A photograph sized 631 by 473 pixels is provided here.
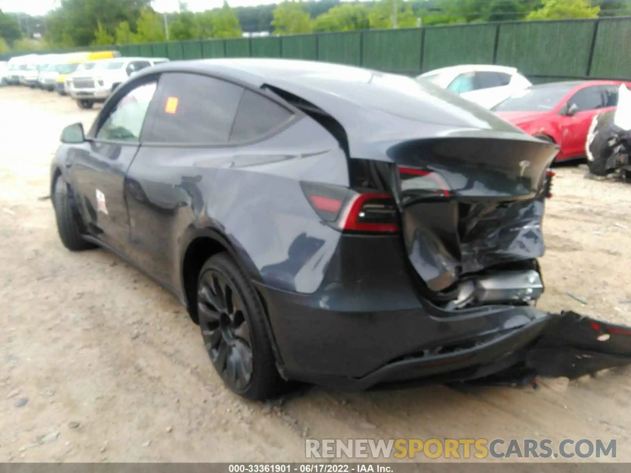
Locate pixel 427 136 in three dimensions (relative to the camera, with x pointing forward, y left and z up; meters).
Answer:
(2.42, -0.48, 0.42)

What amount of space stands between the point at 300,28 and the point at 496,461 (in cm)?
4794

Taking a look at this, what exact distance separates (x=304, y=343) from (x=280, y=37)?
2616 centimetres

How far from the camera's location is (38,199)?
7.63 metres

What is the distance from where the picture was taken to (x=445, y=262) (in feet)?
8.17

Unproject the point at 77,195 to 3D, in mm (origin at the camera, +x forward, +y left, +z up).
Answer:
(4762, 2000, 348)

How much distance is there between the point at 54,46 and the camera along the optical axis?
63210 millimetres

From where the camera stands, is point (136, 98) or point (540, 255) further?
point (136, 98)

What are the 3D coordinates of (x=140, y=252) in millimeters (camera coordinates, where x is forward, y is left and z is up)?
(3808, 1172, -107)

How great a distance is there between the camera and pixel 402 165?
233 centimetres

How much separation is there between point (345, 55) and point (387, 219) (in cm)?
2239

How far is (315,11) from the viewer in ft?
241

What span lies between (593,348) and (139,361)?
254 cm

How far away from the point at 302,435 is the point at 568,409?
1.38 meters

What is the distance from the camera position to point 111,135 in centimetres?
429

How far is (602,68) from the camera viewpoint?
15019mm

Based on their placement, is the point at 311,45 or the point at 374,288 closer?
the point at 374,288

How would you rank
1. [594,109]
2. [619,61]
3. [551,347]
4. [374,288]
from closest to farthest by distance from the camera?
[374,288], [551,347], [594,109], [619,61]

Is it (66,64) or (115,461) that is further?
(66,64)

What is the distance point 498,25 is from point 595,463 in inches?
685

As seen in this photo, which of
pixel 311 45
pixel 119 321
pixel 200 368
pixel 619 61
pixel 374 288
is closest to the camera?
pixel 374 288

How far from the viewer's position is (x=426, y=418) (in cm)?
287

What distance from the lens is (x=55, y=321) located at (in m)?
3.98
